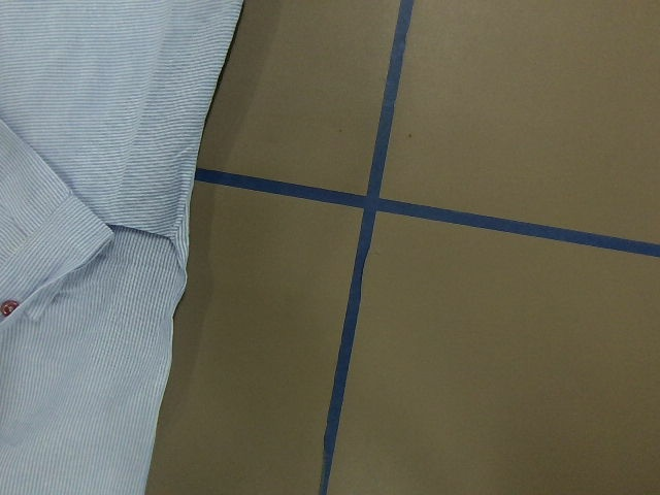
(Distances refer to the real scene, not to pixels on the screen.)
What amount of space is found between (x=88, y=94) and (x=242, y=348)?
229mm

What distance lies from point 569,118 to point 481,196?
93mm

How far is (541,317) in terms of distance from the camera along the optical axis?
380 millimetres

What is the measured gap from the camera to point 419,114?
372 mm

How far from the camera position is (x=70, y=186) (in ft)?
1.201

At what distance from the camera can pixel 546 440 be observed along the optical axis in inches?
15.10

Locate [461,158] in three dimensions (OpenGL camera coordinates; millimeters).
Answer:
(102, 69, -374)

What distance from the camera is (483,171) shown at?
375 mm

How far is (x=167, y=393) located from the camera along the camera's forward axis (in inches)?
14.79

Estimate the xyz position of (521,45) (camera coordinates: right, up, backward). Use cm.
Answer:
(14.8, 15.6, -37.1)

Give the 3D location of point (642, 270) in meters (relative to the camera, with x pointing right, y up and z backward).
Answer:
(0.249, -0.020, -0.380)

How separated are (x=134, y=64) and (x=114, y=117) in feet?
0.141

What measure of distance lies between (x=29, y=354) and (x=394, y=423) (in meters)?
0.290

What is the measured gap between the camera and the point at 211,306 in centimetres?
37.4

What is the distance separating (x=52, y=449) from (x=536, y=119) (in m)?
0.451

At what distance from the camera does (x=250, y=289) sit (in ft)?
1.229

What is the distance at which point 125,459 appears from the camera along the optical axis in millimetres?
374

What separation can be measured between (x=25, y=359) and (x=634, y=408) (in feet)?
1.589
